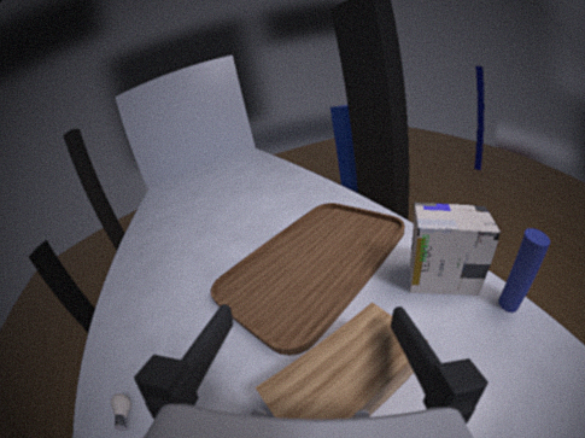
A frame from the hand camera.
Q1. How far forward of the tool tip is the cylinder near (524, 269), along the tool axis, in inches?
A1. Something like 0.6 inches.

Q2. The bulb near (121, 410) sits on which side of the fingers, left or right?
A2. I'm going with left.

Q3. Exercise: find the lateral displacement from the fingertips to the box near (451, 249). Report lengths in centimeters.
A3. I'd say 12.8 centimeters right.

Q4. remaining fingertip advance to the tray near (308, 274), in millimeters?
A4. Approximately 140 millimeters.

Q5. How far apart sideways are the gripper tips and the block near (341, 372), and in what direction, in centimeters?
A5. About 2.0 centimeters right, I think.

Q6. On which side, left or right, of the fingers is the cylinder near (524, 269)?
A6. It's right for the cylinder near (524, 269).

